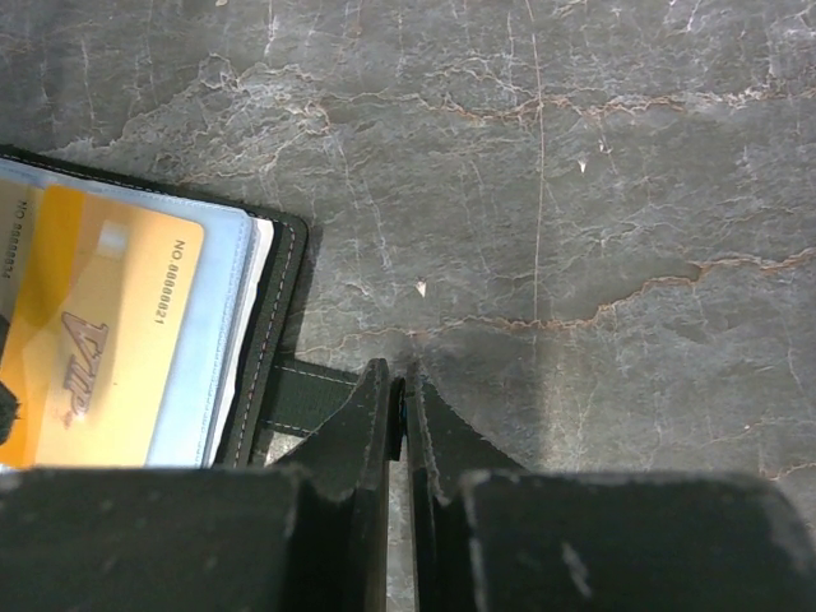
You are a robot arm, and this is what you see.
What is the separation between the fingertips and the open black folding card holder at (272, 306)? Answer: About 0.042 m.
